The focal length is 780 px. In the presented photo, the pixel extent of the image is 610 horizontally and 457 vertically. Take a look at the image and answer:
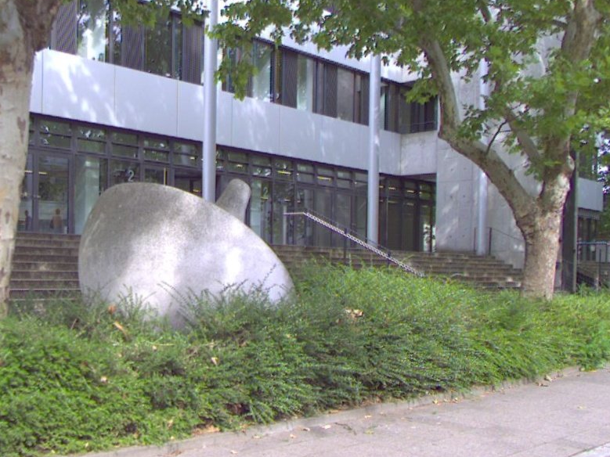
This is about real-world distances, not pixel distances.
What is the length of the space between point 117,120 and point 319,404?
15939 mm

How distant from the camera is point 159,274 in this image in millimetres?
7371

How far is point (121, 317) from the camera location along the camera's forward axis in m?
6.65

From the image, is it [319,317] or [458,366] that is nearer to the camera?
[319,317]

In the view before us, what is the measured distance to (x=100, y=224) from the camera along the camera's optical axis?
305 inches

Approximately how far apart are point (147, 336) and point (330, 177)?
98.0 feet

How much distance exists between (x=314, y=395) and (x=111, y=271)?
2.26 m

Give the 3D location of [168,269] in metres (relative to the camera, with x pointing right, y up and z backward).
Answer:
(-1.29, -0.37, -7.35)

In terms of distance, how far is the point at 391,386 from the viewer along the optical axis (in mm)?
8628

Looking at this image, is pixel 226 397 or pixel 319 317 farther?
pixel 319 317

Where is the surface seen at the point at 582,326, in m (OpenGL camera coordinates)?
(3.95, -1.42, -12.56)

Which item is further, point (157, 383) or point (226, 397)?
point (226, 397)

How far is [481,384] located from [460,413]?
1.68m

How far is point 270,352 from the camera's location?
678cm

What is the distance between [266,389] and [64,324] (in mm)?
1979

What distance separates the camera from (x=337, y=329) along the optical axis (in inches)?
288

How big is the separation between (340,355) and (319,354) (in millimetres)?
253

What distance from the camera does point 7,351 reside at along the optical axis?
4.70m

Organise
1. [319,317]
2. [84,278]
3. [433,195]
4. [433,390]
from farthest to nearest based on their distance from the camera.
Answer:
1. [433,195]
2. [433,390]
3. [319,317]
4. [84,278]

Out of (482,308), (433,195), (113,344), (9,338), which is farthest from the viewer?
(433,195)

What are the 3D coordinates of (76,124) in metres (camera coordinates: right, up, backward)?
(-6.24, 2.82, -20.86)

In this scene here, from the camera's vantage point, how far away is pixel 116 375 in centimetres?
543

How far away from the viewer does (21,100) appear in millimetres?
5264
